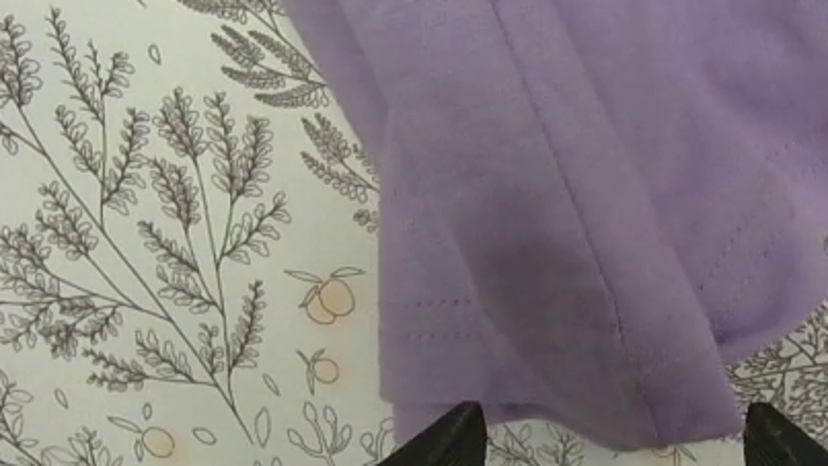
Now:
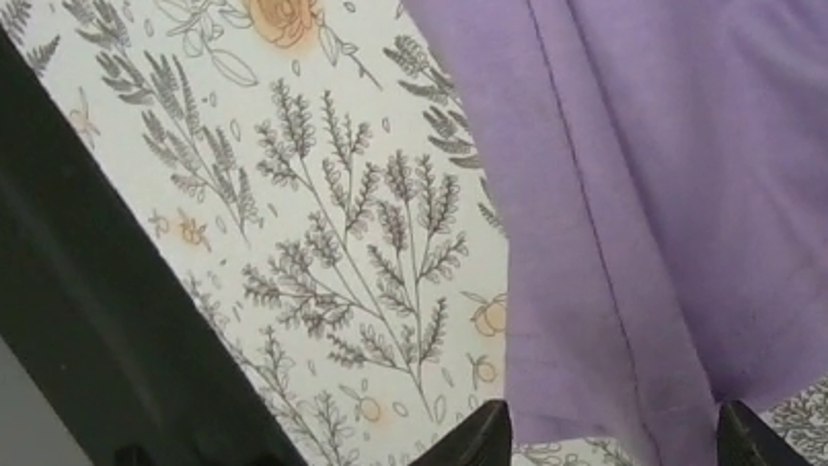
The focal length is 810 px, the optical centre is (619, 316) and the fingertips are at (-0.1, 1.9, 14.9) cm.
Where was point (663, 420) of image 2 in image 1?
[663, 376]
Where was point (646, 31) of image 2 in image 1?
out of view
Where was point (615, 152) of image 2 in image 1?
[561, 35]
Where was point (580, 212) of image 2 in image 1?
[524, 114]
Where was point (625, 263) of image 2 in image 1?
[592, 178]
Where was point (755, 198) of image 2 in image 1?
[698, 107]
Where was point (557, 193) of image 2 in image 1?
[489, 91]
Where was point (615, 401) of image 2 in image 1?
[587, 361]
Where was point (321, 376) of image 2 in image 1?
[78, 409]
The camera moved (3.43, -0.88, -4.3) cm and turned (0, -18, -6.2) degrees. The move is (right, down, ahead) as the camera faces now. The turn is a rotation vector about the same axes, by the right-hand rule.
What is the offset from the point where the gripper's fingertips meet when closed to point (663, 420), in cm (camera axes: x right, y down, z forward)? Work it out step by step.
In image 1: (663, 376)
Lens distortion: small
Without the rotation = (663, 376) rotated by (0, 18, 6.2) degrees = (924, 399)
Disparity in x = 924 − 663 = 261 px
Pixels from centre = 924 − 619 = 305 px
Depth = (focal length × move right − pixels from centre × move ahead) ÷ disparity = (810 × 3.43 − 305 × (-4.3)) ÷ 261 = (2778.3 − (-1311.5)) ÷ 261 = 4089.8 ÷ 261 = 15.7 cm
Right of the camera = (x − centre x) × depth ÷ focal length = (663 − 619) × 15.7 ÷ 810 = 0.9 cm
Down from the camera = (y − centre y) × depth ÷ focal length = (420 − 316) × 15.7 ÷ 810 = 2.0 cm
From the fingertips = (right, down, depth) − fingertips = (0.9, 2.0, 15.7) − (-0.1, 1.9, 14.9) = (1.0, 0.1, 0.8) cm
Between the fingers? yes
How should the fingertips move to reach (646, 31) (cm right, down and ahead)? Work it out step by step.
In image 1: out of view, so can't triangulate
Estimated depth ≈ 16.1 cm
Right of the camera = (x − centre x) × depth ÷ focal length = (646 − 619) × 16.1 ÷ 810 = 0.5 cm
Down from the camera = (y − centre y) × depth ÷ focal length = (31 − 316) × 16.1 ÷ 810 = -5.7 cm
From the fingertips = (right, down, depth) − fingertips = (0.5, -5.7, 16.1) − (-0.1, 1.9, 14.9) = (0.6, -7.6, 1.2) cm
Between the fingers? no
